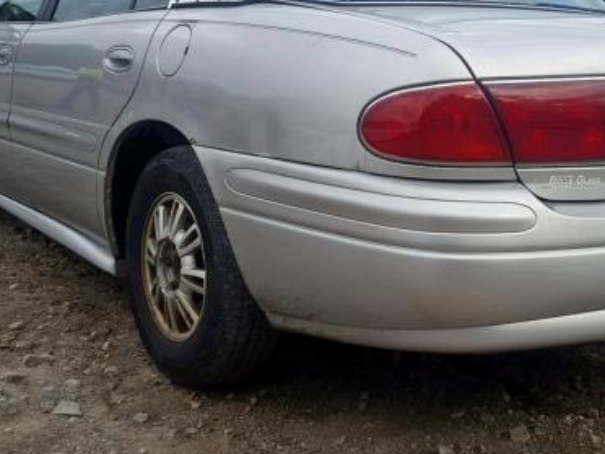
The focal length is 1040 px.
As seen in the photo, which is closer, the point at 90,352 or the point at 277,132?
the point at 277,132

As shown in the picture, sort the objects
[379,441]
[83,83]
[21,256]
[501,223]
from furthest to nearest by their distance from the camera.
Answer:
[21,256], [83,83], [379,441], [501,223]

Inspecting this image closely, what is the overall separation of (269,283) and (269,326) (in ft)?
0.82

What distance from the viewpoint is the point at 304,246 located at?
2502 mm

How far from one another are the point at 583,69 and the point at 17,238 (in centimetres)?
318

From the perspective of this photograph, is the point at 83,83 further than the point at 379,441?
Yes

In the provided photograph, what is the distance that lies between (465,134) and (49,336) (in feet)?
6.13

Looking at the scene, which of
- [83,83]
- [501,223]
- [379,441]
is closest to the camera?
[501,223]

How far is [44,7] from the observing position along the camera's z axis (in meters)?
4.07

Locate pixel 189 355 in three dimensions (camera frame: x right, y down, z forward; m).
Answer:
(-0.32, 0.36, 2.98)

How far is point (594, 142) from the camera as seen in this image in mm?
2412

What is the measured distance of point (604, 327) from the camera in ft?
7.98

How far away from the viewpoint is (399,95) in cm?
236

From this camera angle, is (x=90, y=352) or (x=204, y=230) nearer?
(x=204, y=230)

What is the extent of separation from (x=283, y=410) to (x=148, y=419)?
1.23 ft

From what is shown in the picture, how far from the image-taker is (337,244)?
7.99 feet

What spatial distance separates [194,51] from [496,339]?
1.19m

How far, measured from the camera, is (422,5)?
119 inches

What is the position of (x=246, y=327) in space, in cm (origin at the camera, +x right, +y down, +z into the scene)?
(-15, 27, 282)

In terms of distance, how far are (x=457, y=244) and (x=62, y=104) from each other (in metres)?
1.82

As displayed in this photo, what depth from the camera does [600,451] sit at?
2710 millimetres

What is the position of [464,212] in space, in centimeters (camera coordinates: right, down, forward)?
(36, -3, 230)

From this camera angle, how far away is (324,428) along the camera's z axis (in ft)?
9.41
